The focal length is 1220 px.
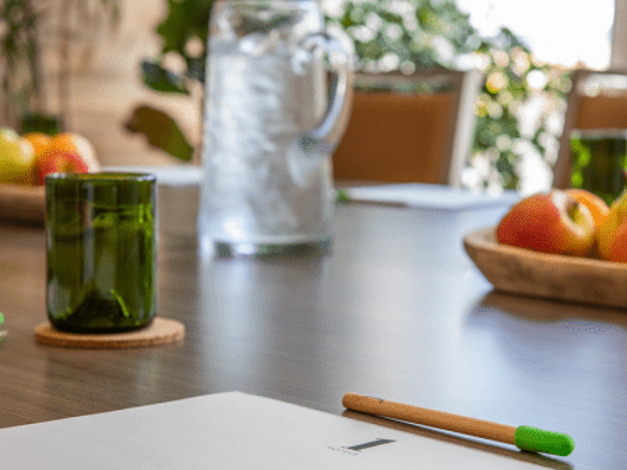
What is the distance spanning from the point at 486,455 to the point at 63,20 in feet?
11.7

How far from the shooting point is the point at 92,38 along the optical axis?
157 inches

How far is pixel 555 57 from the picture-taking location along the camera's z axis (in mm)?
4179

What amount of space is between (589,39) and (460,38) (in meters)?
0.57

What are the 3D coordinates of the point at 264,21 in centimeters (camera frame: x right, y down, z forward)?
(-5, -22, 124)

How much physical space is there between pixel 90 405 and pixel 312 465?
6.8 inches

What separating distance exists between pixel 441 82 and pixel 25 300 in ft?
4.90

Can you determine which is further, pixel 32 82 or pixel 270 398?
pixel 32 82

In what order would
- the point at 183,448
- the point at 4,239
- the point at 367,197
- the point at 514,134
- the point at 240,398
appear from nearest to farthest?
the point at 183,448
the point at 240,398
the point at 4,239
the point at 367,197
the point at 514,134

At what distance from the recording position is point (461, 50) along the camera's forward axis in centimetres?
377

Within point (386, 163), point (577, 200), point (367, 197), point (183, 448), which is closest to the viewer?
point (183, 448)

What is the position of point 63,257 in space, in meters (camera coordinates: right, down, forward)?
(-0.17, 0.01, 0.82)

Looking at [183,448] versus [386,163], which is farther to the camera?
[386,163]

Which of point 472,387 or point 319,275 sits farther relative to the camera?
point 319,275

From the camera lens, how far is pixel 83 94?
3962 mm

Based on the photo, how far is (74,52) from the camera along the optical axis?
3.94 meters

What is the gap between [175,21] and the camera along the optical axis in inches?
132

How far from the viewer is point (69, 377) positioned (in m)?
0.72

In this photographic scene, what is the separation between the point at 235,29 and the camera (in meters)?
1.25

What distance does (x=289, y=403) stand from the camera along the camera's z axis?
0.65 m

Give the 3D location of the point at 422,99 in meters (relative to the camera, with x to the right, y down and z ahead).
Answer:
(0.22, -0.27, 2.41)

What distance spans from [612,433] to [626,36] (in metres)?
3.25

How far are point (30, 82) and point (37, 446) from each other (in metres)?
3.33
